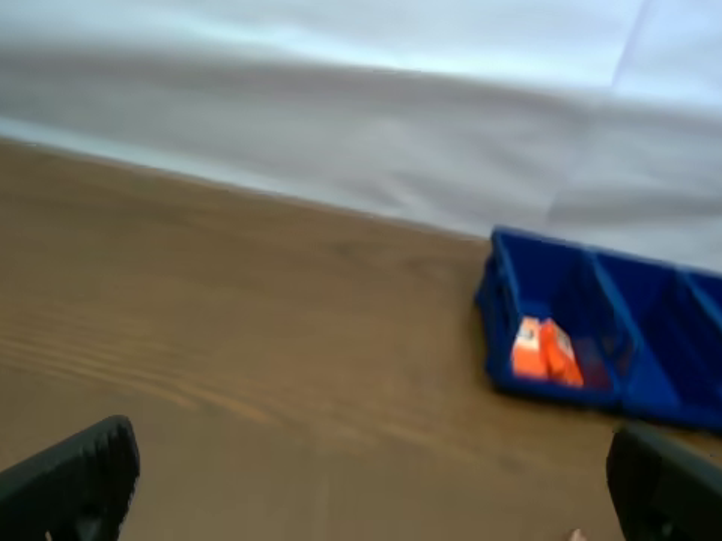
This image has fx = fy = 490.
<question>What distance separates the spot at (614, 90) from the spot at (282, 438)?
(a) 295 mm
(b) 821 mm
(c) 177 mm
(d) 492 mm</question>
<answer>d</answer>
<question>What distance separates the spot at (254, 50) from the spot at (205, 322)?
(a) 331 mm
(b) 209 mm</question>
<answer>a</answer>
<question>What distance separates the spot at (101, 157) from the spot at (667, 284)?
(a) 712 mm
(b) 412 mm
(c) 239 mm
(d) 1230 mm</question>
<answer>a</answer>
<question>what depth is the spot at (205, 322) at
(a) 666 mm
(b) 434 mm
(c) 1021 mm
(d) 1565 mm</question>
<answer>b</answer>
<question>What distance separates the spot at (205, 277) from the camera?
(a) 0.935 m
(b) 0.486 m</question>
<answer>b</answer>
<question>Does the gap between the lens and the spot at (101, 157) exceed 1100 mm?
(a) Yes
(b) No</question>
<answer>b</answer>
